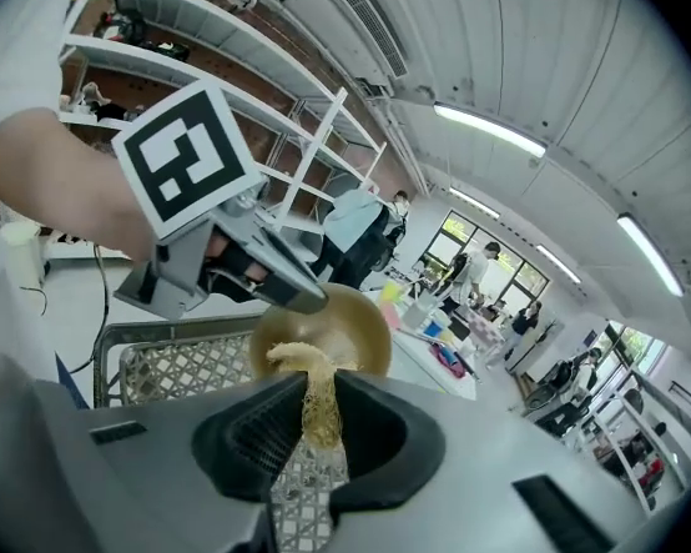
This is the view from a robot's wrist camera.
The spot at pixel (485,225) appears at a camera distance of 4.28 m.
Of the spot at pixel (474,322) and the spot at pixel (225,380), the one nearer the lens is the spot at pixel (225,380).
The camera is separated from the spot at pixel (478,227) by 4.39 m.
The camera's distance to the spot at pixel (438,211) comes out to 4.73 m.
